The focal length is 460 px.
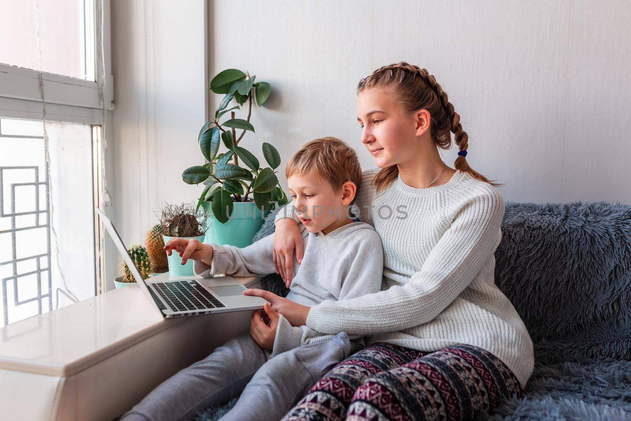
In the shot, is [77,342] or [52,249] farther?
[52,249]

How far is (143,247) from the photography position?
1.72 metres

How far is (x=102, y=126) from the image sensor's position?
1890 mm

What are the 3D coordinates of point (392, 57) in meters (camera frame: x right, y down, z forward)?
(0.26, -0.53, 1.57)

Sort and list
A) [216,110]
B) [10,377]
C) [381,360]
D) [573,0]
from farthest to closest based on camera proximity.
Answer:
[216,110], [573,0], [381,360], [10,377]

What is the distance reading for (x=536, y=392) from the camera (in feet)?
3.01

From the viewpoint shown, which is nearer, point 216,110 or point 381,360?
point 381,360

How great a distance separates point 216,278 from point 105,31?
1218 millimetres

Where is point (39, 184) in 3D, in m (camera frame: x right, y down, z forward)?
(-1.00, -0.09, 1.66)

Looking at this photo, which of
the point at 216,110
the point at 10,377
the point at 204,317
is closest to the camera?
the point at 10,377

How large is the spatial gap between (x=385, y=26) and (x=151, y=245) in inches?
43.6

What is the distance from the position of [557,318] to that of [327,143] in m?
0.75

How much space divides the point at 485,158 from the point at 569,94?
0.29m

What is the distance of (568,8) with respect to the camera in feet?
4.40

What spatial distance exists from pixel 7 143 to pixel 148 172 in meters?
0.52

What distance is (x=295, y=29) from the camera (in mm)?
1693

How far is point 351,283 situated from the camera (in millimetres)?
1120

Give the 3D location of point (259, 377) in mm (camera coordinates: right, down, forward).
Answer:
(-105, 312, 856)

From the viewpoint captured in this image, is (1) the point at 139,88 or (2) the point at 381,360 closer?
(2) the point at 381,360

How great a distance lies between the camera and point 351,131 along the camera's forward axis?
1.64 meters

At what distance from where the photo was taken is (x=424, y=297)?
3.19ft

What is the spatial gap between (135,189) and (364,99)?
121cm

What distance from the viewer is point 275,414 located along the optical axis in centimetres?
80
